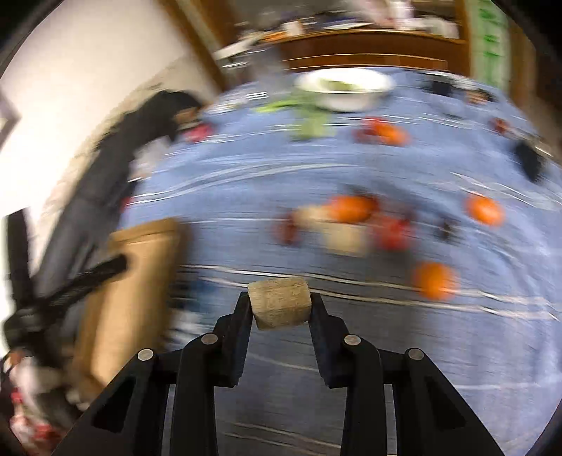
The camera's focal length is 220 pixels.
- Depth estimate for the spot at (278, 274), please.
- 218 mm.
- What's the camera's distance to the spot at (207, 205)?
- 314 mm.
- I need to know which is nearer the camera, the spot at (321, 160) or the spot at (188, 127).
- The spot at (321, 160).
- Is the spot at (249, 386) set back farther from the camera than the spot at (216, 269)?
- No.
